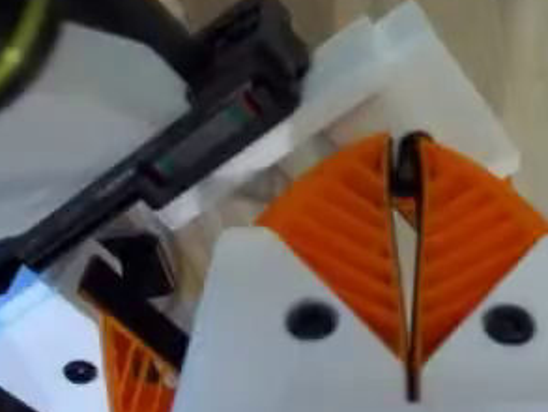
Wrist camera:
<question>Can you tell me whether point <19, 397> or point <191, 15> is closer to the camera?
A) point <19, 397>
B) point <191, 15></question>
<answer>A) point <19, 397></answer>
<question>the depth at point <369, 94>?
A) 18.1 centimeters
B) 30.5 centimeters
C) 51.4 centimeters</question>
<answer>A) 18.1 centimeters</answer>
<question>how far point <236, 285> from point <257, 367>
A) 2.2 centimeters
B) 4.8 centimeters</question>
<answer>A) 2.2 centimeters</answer>
